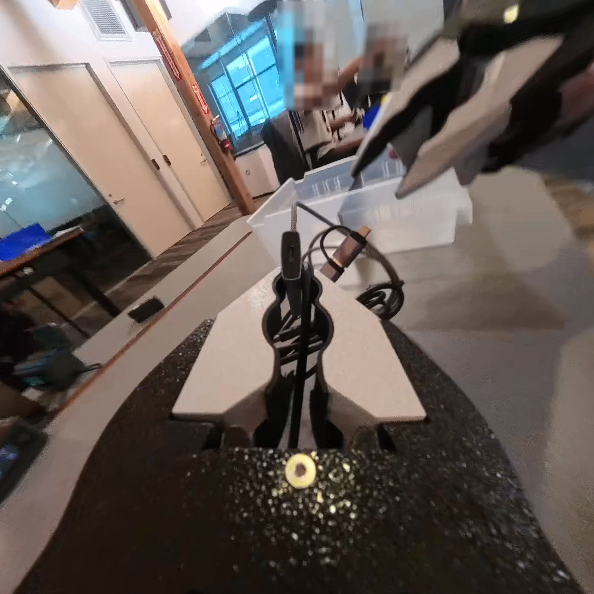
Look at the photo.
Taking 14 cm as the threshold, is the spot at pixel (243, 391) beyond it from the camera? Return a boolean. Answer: False
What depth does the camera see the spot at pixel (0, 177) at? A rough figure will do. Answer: Looks like 263 cm.
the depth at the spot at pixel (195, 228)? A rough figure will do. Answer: I'd estimate 450 cm.
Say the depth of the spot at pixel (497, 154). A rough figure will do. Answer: Approximately 18 cm.
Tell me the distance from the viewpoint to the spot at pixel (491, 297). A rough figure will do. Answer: It's about 24 cm away.
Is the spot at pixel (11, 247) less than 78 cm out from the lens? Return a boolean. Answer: False
